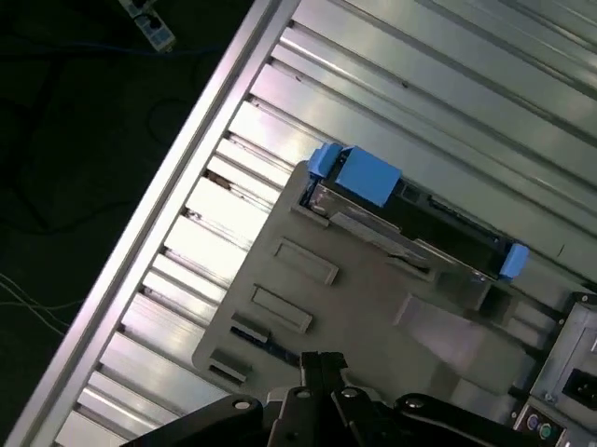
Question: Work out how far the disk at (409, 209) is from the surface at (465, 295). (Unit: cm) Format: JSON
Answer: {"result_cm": 16.7}

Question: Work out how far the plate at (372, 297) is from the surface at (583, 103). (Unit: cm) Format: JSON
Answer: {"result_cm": 26.4}

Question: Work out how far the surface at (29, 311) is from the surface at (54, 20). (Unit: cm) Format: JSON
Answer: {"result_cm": 90.9}

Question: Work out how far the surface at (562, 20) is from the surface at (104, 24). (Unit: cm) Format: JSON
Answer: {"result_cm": 125.1}

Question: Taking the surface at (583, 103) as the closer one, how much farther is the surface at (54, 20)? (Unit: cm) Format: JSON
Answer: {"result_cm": 80.2}

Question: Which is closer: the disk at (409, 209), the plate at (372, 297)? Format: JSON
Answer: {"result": "disk"}

